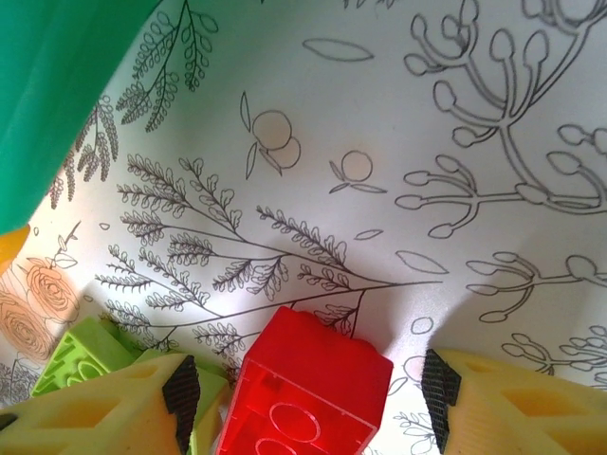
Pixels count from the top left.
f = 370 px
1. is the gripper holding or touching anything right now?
Doesn't look like it, jaws are open around the red brick
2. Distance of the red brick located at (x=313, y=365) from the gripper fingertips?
Approximately 0.4 inches.
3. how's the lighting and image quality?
Uneven light, brighter at right, slightly soft and grainy
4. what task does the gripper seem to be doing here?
It looks to be lining up to grasp a red toy brick on a patterned surface.
